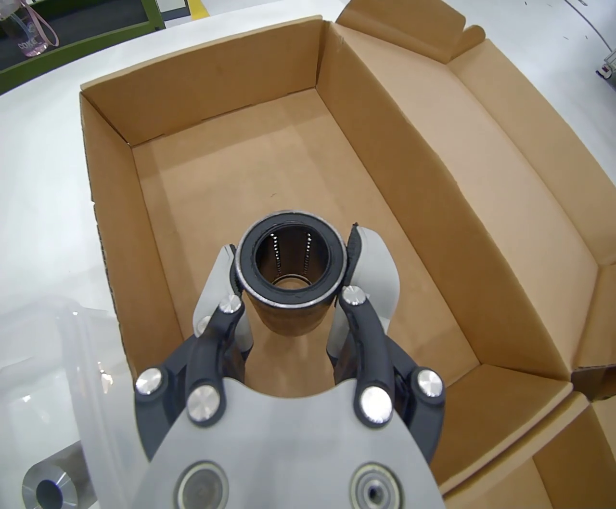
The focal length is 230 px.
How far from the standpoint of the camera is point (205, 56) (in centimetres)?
17.8

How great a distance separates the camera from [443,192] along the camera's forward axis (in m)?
0.149

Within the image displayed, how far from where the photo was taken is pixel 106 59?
0.260 meters

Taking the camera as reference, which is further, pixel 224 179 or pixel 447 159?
pixel 224 179

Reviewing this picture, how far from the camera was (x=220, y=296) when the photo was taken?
0.095 m

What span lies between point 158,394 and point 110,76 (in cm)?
22.1

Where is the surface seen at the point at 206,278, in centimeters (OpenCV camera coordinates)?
(-7.4, 2.8, 18.2)

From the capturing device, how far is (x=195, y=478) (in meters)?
0.044

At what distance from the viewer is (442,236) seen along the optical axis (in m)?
0.162

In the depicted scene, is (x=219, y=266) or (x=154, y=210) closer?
(x=219, y=266)

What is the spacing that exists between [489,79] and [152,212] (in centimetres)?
40.3

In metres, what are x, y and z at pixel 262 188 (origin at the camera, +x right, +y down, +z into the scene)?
(-0.034, -0.049, 0.208)

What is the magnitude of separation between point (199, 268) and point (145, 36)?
0.319 m

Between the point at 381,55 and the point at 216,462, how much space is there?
274 mm

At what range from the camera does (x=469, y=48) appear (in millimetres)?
264

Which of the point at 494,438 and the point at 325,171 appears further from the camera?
the point at 325,171

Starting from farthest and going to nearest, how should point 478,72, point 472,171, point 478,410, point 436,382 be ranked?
point 478,72, point 472,171, point 478,410, point 436,382

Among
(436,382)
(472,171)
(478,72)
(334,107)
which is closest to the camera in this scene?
(436,382)

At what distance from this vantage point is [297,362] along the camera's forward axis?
16.6 cm

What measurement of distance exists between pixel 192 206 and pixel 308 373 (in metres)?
0.166

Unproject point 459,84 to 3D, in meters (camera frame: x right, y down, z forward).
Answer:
(0.195, -0.193, 0.261)

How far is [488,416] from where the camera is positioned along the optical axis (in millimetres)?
117

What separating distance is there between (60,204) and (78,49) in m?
0.579
